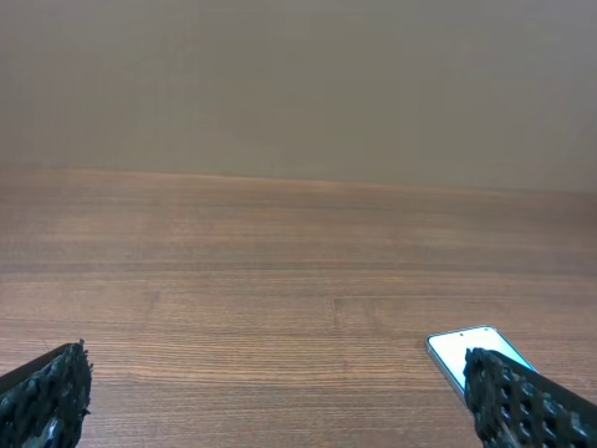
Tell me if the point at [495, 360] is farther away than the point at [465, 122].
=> No
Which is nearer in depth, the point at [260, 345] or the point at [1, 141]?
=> The point at [260, 345], by the look of it.
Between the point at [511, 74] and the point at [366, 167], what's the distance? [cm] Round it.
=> Estimated: 24 cm.
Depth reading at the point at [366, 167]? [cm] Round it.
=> The point at [366, 167] sits about 63 cm away.
